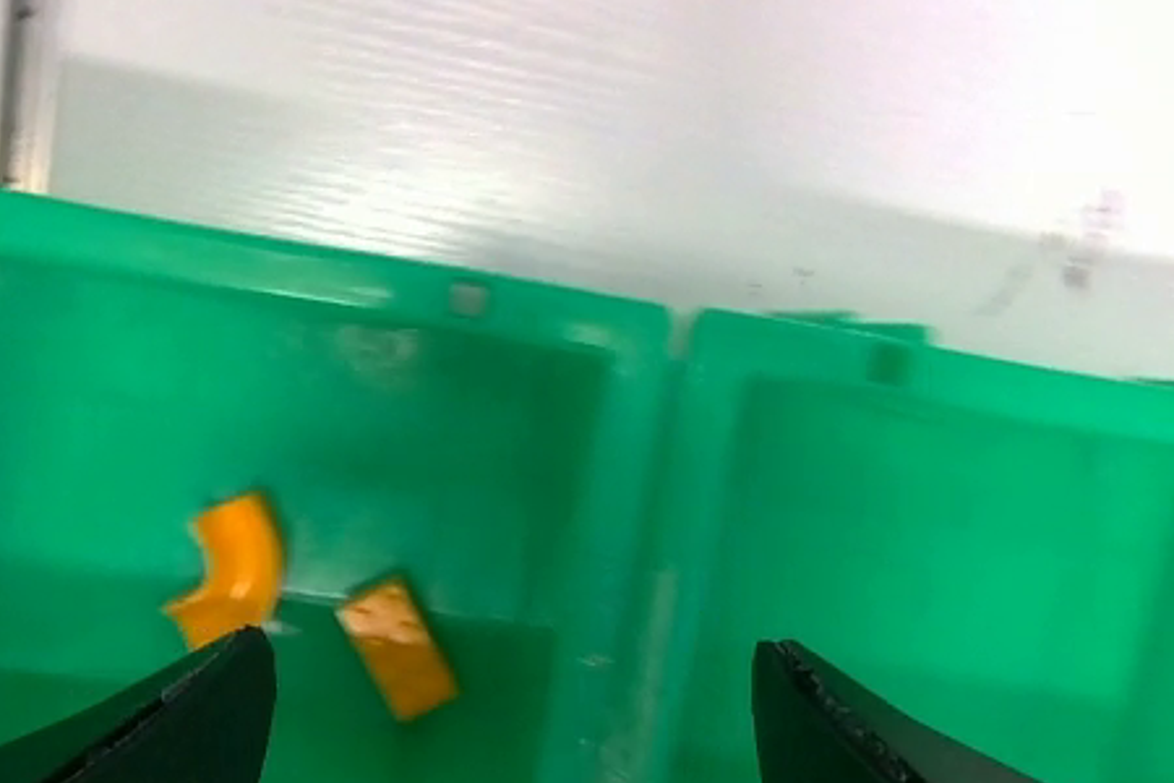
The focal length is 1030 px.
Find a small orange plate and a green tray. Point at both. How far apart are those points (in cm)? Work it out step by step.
Small orange plate: at (382, 619), depth ~ 24.7 cm
Green tray: at (1070, 567), depth ~ 26.9 cm
Gap across the image ~ 17.9 cm
Depth gap = 26.9 - 24.7 = 2.2 cm
Total distance = sqrt(gap across the image**2 + depth gap**2) = sqrt(17.9**2 + 2.2**2) = 18.0 cm
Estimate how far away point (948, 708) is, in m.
0.27
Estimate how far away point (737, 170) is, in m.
0.24
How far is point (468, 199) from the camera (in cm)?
23.9
